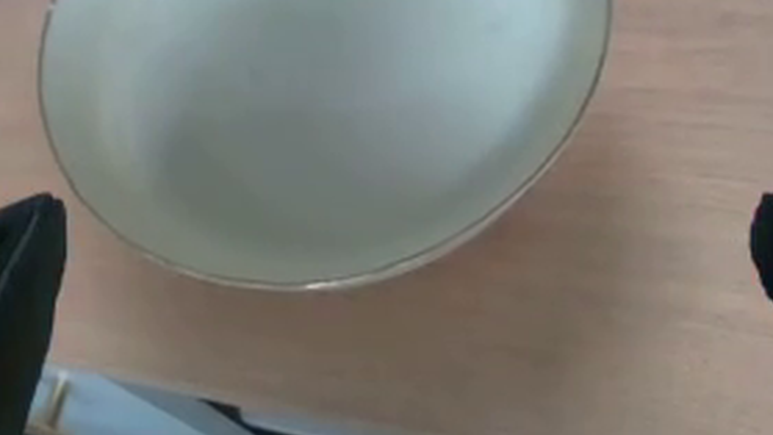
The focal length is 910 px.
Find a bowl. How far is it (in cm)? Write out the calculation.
Position in the image: (331, 20)
Edge pixels: (42, 41), (605, 41)
Apparent span = 605 − 42 = 563 px
True span ≈ 13.7 cm
Depth = focal length × true span / apparent span = 910 × 13.7 / 563 = 22.1 cm
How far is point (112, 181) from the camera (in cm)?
20.9
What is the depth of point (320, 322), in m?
0.193
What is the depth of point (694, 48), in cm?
20.9
